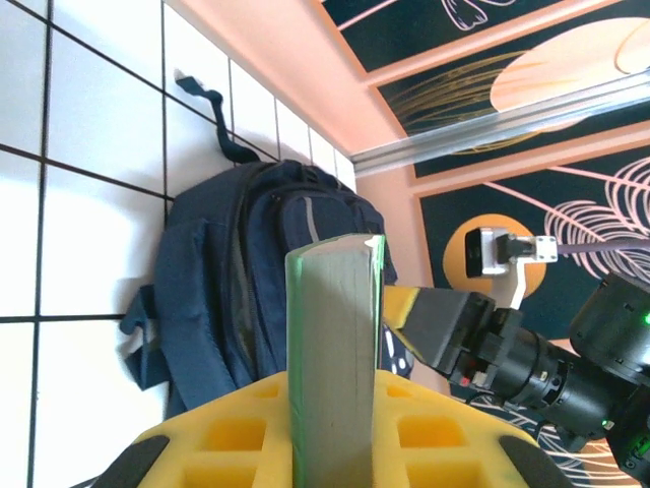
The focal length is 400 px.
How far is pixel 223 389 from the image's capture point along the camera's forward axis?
0.907ft

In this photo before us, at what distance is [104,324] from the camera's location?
0.887 ft

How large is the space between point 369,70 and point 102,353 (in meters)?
0.517

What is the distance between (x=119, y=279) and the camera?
288 mm

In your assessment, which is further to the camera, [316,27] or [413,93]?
[413,93]

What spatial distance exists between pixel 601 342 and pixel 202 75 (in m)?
0.430

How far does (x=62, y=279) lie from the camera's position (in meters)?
0.251

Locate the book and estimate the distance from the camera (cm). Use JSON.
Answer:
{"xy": [331, 324], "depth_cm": 5.8}

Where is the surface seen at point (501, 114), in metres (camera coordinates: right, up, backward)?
(0.338, 0.251, -0.759)

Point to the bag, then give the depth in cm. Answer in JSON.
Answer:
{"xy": [218, 285], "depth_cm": 28.7}

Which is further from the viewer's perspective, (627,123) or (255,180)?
(627,123)

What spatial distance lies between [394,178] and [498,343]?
0.629 m

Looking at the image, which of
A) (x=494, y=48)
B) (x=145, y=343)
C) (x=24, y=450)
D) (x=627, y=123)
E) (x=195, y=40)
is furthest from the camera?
(x=627, y=123)

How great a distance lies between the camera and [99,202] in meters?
0.284

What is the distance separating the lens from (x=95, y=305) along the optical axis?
0.878 ft

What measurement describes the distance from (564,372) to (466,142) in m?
0.595

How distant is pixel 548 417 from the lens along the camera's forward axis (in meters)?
0.302

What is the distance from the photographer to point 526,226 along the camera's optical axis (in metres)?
0.745

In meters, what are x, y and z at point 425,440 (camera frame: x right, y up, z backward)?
(0.018, -0.035, -0.072)
